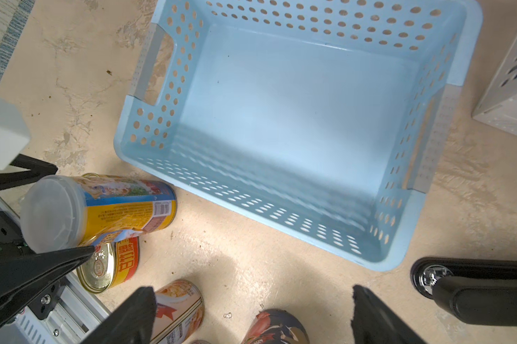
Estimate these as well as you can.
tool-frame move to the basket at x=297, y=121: Right by 5 centimeters; up by 1 centimeter; forward by 23 centimeters.
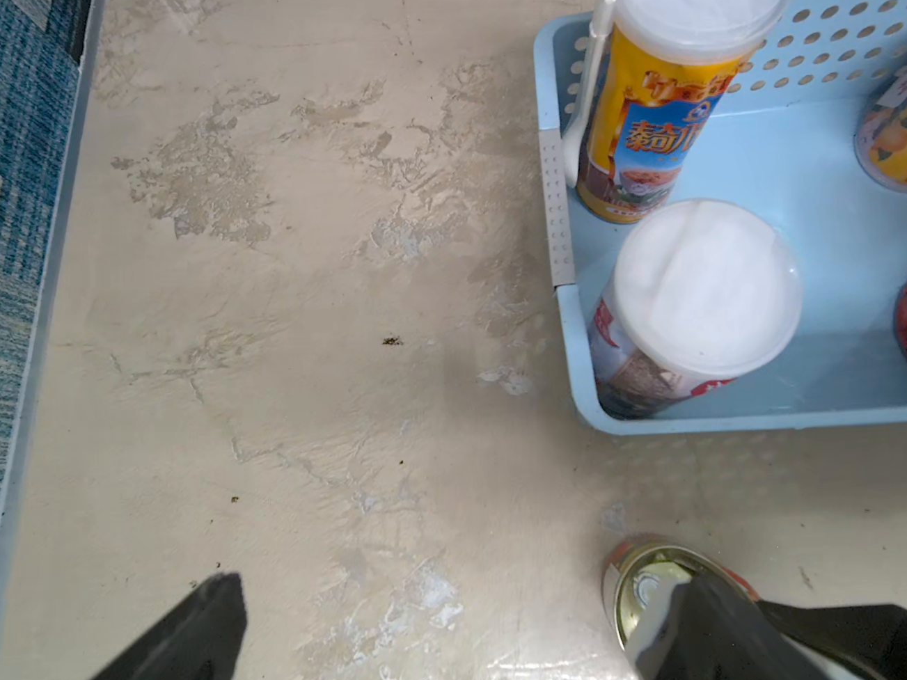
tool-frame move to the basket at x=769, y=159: Right by 20 centimeters; up by 5 centimeters; forward by 26 centimeters.
